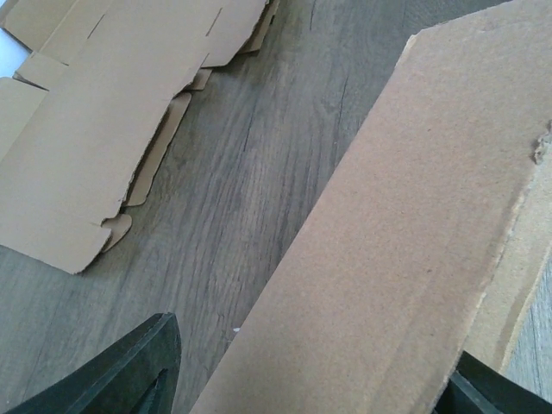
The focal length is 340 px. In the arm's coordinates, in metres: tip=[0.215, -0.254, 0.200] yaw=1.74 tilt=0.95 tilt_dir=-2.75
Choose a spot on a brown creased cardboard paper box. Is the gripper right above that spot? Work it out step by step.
Brown creased cardboard paper box: at (359, 323)
Where the gripper would land: (281, 333)
Gap right in the image ≈ 0.022 m
Gap up in the image ≈ 0.000 m
Image right, in the arm's axes = (cos(yaw), sin(yaw)) = (cos(1.74), sin(1.74)) = (-0.168, 0.986)
Image up, in the arm's axes = (-sin(yaw), cos(yaw)) = (-0.986, -0.168)
Move = gap right · image right + gap up · image up = 0.022 · (-0.168, 0.986) + 0.000 · (-0.986, -0.168) = (-0.004, 0.022) m
Goal = tip + move = (0.215, -0.254) + (-0.004, 0.022) = (0.211, -0.232) m
Distance to move = √((-0.004)² + 0.022²) = 0.022 m
Lined up (within 0.02 m)? 0.022 ≥ 0.02, so no
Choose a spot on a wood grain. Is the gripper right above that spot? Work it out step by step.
Wood grain: at (261, 141)
Where the gripper would land: (281, 333)
Gap right in the image ≈ -0.078 m
Gap up in the image ≈ 0.228 m
Image right, in the arm's axes = (cos(yaw), sin(yaw)) = (cos(1.74), sin(1.74)) = (-0.168, 0.986)
Image up, in the arm's axes = (-sin(yaw), cos(yaw)) = (-0.986, -0.168)
Move = gap right · image right + gap up · image up = -0.078 · (-0.168, 0.986) + 0.228 · (-0.986, -0.168) = (-0.212, -0.115) m
Goal = tip + move = (0.215, -0.254) + (-0.212, -0.115) = (0.003, -0.369) m
Distance to move = √((-0.212)² + (-0.115)²) = 0.241 m
Lined up (within 0.02 m)? 0.241 ≥ 0.02, so no
